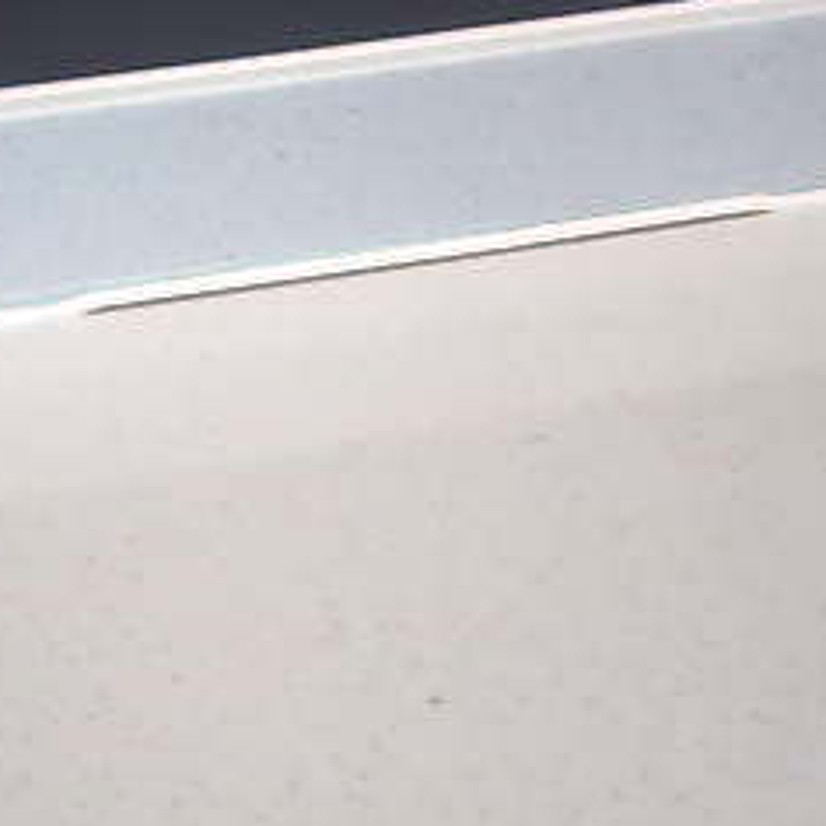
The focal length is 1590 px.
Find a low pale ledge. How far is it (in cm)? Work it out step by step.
Position in the image: (159, 194)
Edges: (220, 71), (246, 269)
Apparent span = sqrt((246 - 220)^2 + (269 - 71)^2) = 200 px
Physical span ≈ 5.1 cm
Depth = focal length * physical span / apparent span = 1590 * 5.1 / 200 = 40.5 cm
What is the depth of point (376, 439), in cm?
35.6
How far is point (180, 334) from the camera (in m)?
0.413
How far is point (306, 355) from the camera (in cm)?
39.8
